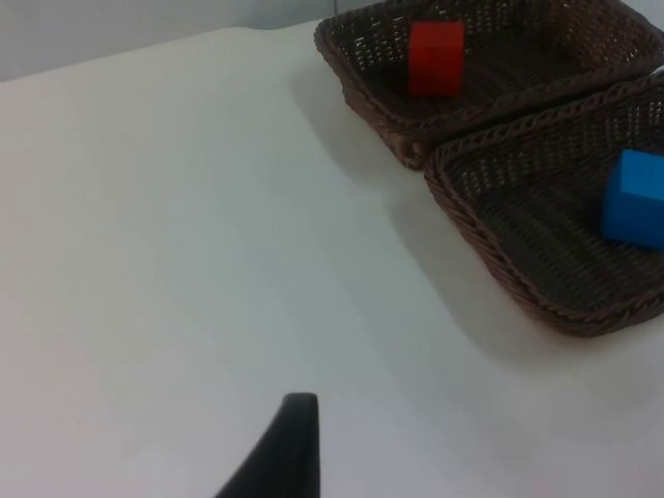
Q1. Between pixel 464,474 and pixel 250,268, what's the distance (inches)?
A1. 8.8in

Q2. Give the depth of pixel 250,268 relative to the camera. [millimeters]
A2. 504mm

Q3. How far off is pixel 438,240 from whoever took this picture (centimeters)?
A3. 51.7cm

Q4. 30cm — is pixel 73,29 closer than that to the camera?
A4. No

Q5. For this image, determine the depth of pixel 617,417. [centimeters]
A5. 41.5cm

